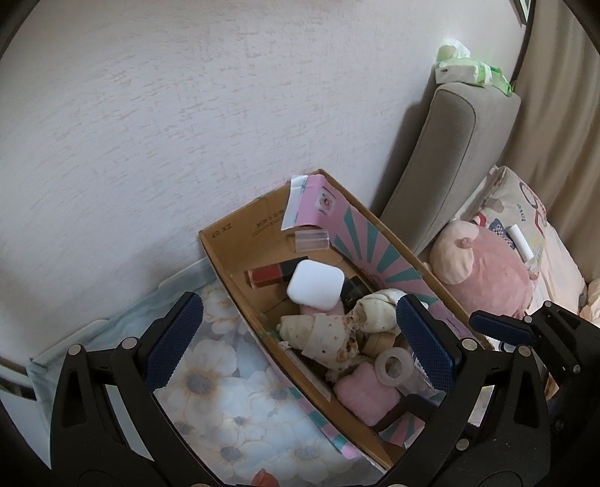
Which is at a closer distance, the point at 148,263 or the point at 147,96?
the point at 147,96

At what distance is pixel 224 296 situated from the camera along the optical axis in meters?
0.284

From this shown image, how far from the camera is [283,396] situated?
216 mm

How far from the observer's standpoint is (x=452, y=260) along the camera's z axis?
0.462 meters

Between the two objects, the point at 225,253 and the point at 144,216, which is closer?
the point at 144,216

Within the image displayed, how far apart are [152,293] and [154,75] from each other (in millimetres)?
255

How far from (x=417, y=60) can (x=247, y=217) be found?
1.225 feet

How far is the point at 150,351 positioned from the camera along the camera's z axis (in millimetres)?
62

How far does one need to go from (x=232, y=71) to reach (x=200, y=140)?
0.075 metres

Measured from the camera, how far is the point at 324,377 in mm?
228

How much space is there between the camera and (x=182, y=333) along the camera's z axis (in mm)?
85

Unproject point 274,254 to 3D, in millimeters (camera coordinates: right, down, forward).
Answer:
(-37, 18, 327)

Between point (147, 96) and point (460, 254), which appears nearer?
point (147, 96)

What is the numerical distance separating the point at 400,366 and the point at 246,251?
24.2cm

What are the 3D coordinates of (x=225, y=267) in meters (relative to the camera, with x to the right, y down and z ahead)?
(-0.101, 0.036, 0.301)

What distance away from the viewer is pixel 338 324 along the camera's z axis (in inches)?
8.57

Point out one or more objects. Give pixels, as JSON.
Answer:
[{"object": "patterned pillow", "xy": [525, 209]}]

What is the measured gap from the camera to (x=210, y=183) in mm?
235
